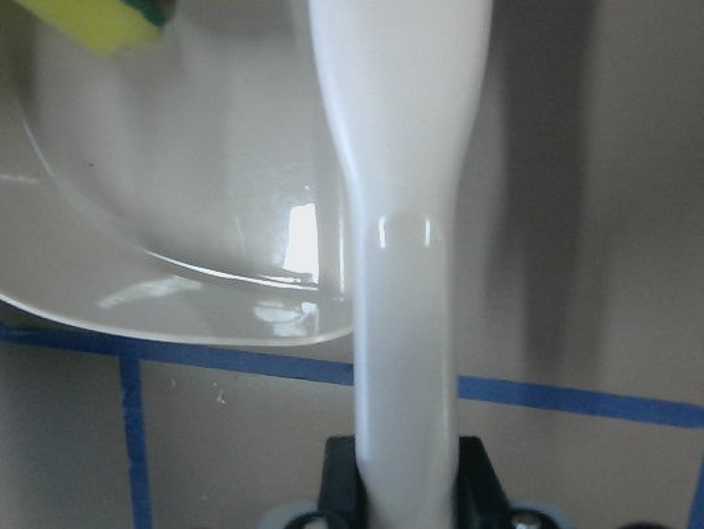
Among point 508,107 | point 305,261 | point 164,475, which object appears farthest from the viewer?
point 164,475

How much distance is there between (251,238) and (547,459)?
0.144m

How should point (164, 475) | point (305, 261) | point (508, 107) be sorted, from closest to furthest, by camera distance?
point (508, 107) < point (305, 261) < point (164, 475)

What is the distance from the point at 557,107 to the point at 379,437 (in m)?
0.127

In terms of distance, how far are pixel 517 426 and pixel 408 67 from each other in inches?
6.22

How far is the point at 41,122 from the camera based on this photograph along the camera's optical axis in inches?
9.48

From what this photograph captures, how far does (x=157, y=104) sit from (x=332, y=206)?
0.247ft

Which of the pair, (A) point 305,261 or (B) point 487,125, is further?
(A) point 305,261

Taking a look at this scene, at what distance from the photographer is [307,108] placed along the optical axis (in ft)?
0.716

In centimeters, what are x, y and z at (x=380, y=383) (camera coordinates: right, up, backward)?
(0.6, -2.7, -13.7)

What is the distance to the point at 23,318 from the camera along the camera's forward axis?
27.9 cm

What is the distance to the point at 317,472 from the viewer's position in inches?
10.46

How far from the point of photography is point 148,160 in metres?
0.235

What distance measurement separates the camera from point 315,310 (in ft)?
0.781

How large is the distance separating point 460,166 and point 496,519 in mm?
75

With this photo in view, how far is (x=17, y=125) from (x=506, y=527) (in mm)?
231

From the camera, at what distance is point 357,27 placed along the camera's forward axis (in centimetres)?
13.3

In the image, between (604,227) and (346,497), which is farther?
(604,227)

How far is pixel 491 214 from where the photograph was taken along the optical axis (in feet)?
0.710

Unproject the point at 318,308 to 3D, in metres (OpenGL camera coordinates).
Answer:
(-0.013, -0.017, -0.238)

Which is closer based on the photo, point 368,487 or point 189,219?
point 368,487

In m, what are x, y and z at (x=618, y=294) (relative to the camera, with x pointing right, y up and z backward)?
(0.094, -0.011, -0.214)

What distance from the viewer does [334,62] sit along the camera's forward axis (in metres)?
0.137
